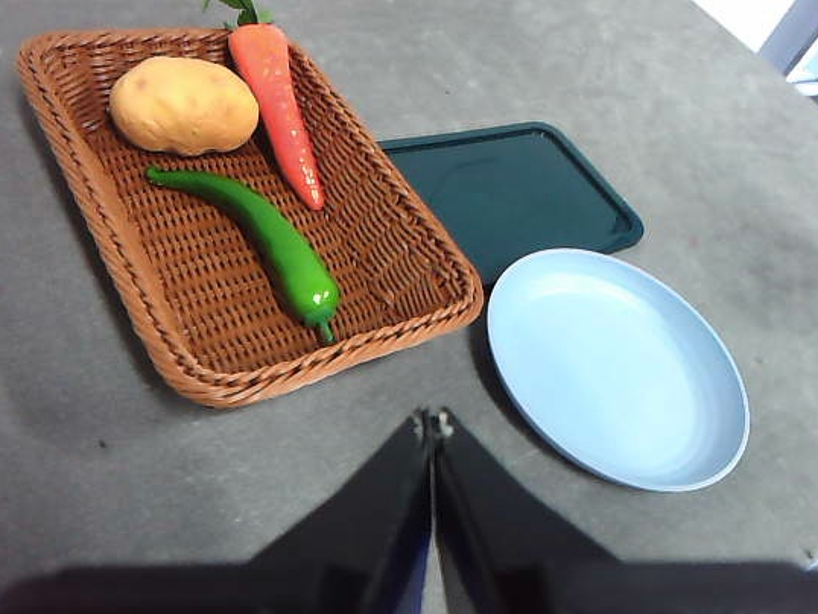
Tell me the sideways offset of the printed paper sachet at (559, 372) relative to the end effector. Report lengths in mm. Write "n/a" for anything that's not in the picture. n/a
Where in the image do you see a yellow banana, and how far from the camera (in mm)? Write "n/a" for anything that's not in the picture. n/a
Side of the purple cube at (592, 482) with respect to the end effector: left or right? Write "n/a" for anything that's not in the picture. n/a
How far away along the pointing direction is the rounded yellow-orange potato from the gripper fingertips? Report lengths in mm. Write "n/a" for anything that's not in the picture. The rounded yellow-orange potato lies ahead of the gripper tips, along the gripper axis, by 344 millimeters.
